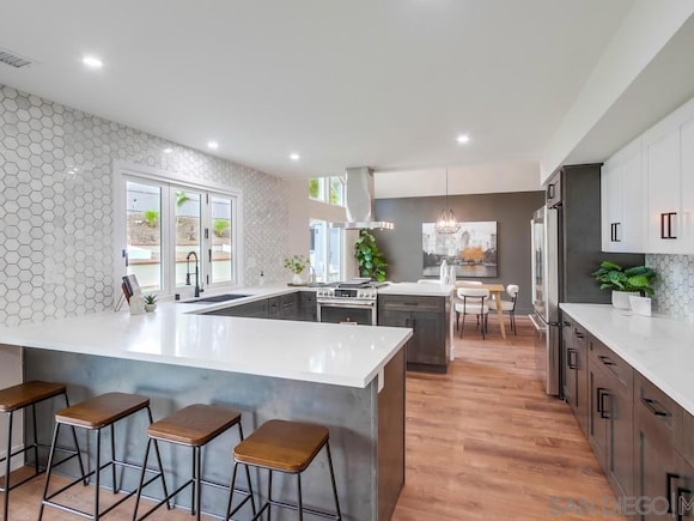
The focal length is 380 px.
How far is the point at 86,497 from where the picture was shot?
2.09 metres

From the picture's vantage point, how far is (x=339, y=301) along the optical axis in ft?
14.3

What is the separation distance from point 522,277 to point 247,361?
7025 mm

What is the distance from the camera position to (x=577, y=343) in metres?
2.68

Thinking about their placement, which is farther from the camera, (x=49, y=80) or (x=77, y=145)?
(x=77, y=145)

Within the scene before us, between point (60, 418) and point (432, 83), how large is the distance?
2679mm

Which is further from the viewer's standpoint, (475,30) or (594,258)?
(594,258)

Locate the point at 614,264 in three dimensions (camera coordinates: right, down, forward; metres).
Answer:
(2.04, 0.03, 2.86)

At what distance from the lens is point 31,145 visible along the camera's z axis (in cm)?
239

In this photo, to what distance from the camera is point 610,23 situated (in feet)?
5.50

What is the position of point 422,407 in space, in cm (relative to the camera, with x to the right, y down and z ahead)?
(65, 126, 323)

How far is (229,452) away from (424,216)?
22.7 ft

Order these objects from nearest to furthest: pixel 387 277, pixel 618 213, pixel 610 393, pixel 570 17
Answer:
pixel 570 17
pixel 610 393
pixel 618 213
pixel 387 277

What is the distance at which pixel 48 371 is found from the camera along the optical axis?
2335 millimetres

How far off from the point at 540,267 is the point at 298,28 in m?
3.11

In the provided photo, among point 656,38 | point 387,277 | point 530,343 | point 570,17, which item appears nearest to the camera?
point 656,38

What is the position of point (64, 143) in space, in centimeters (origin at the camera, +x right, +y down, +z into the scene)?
(-192, -80, 258)

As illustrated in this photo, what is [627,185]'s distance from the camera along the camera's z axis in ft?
8.00

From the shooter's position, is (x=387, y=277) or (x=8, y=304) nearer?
(x=8, y=304)

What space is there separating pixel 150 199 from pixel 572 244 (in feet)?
11.7

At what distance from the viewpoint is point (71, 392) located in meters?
2.27

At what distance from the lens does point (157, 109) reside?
8.88 feet

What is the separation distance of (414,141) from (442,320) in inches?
72.8
